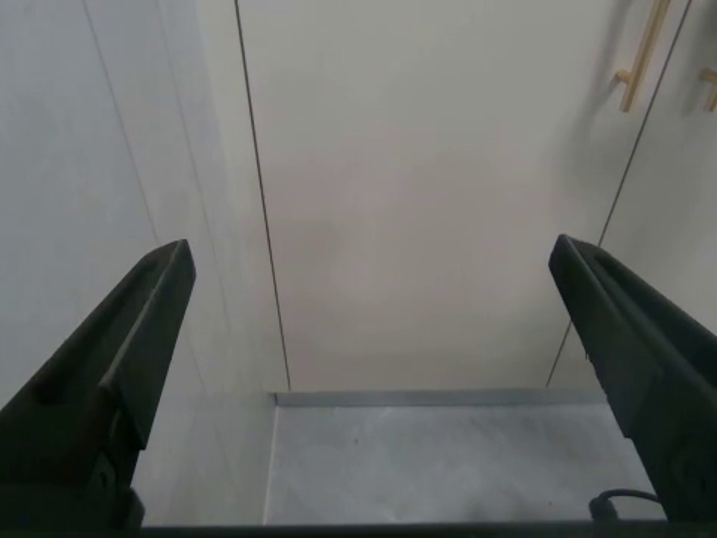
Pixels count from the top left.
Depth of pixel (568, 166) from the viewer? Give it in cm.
around 50.7 cm
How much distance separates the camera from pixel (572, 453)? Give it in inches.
around 29.4 in
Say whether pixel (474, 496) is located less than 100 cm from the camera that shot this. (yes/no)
yes
